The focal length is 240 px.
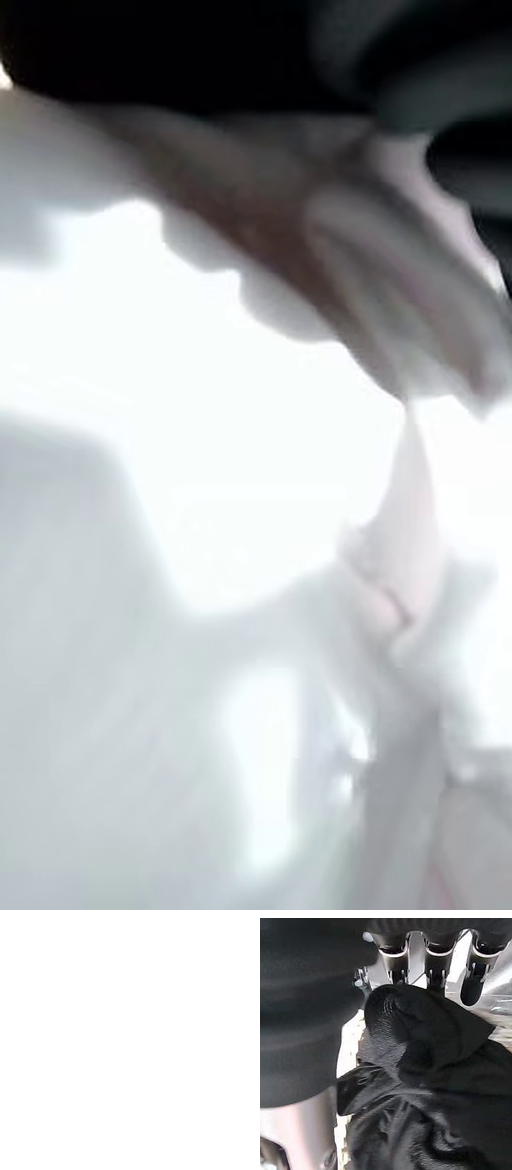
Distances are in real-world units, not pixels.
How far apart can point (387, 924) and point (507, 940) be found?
0.06 metres

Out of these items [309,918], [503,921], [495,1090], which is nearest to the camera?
[309,918]

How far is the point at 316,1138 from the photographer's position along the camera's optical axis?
91 millimetres

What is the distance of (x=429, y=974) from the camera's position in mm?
149

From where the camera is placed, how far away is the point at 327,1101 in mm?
87

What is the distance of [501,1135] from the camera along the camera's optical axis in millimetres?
115

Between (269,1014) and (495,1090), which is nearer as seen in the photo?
(269,1014)

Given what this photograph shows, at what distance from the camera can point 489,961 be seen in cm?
11.9

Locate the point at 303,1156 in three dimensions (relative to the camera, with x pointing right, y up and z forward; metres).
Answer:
(-0.032, -0.044, 0.093)

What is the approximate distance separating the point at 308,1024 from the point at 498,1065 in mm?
100

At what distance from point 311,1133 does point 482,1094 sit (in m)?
0.08

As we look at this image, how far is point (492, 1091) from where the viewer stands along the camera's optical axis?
0.12m

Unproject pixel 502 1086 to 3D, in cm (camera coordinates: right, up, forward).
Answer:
(6.1, -2.2, 11.9)

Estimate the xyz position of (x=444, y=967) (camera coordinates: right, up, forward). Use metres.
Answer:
(0.032, 0.041, 0.133)

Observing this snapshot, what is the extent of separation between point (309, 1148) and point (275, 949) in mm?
72

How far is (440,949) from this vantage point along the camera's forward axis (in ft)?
0.39

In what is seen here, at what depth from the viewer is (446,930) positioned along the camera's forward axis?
0.08 m

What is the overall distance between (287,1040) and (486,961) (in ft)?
0.33

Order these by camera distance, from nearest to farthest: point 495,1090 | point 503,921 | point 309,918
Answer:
1. point 309,918
2. point 503,921
3. point 495,1090

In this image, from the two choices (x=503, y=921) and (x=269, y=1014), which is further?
(x=503, y=921)

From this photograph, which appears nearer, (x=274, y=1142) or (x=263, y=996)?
(x=263, y=996)

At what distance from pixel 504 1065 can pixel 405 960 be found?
0.268 ft

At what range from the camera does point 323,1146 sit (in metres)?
0.10
